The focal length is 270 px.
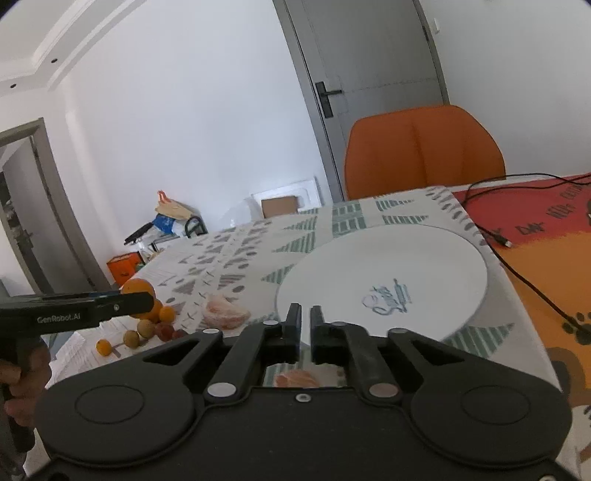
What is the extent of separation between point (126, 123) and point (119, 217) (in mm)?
884

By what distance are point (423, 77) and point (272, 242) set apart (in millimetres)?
1548

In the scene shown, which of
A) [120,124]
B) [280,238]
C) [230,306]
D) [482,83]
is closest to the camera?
[230,306]

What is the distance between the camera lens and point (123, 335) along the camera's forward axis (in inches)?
13.46

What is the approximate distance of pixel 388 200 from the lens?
0.513 m

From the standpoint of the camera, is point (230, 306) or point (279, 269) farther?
point (279, 269)

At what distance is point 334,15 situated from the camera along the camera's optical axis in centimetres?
124.7

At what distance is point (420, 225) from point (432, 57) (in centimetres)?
161.6

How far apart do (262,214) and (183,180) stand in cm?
69.2

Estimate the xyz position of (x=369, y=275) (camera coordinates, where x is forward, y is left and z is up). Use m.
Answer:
(0.310, -0.075, -0.035)

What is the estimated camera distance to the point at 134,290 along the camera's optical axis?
0.705 feet

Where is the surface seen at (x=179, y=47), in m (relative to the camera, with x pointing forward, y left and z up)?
(1.441, 0.884, 1.398)

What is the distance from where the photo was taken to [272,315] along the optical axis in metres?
0.303

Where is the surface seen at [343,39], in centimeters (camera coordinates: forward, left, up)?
(132.1, -23.9, 123.9)

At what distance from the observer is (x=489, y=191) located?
0.438 meters

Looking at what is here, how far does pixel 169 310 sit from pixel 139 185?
6.935ft

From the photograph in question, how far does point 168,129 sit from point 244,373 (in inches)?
84.25

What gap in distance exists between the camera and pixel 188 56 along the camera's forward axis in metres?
1.472

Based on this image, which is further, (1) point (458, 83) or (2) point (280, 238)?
(1) point (458, 83)

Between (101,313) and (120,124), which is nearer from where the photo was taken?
(101,313)

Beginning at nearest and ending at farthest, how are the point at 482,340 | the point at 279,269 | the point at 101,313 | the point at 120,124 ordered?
the point at 101,313, the point at 482,340, the point at 279,269, the point at 120,124

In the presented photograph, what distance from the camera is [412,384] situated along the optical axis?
6.4 centimetres

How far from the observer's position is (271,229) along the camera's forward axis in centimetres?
54.9
